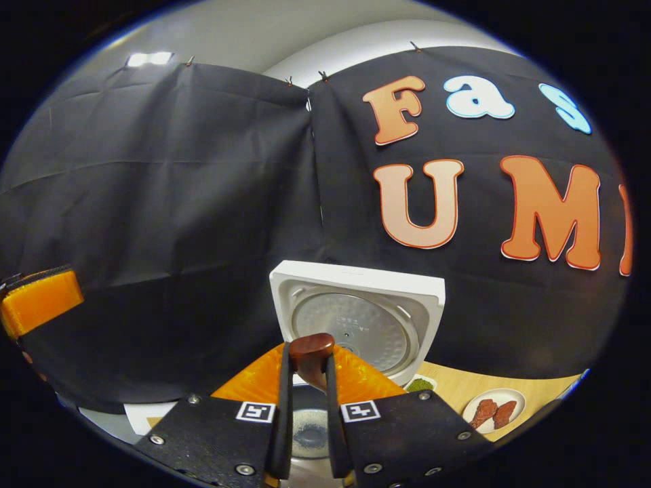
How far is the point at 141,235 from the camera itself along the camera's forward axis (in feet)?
1.801

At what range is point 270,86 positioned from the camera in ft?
2.484

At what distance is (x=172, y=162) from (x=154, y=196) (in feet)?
0.518

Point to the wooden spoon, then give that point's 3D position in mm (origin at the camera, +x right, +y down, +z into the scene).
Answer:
(310, 350), at (-8, 72, 116)

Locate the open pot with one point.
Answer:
[309,423]

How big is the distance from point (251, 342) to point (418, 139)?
1.167m

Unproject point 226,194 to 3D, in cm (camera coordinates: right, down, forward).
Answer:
(-37.8, -22.2, 75.6)

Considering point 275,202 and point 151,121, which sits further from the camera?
point 275,202

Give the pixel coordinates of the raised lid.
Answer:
[358,318]

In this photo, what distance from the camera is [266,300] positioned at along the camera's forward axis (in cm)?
95.3

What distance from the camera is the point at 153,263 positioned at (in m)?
0.577

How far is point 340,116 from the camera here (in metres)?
0.793

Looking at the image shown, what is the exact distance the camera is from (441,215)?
0.599 meters

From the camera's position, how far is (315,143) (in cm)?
89.7

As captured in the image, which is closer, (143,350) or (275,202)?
(143,350)

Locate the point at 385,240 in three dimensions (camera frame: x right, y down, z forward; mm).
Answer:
(218, -16, 764)

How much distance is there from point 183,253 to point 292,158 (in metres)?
0.655

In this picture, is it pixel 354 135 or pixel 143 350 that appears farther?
pixel 354 135

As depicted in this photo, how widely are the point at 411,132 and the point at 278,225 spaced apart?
70.0 centimetres

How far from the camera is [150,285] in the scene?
0.548 meters
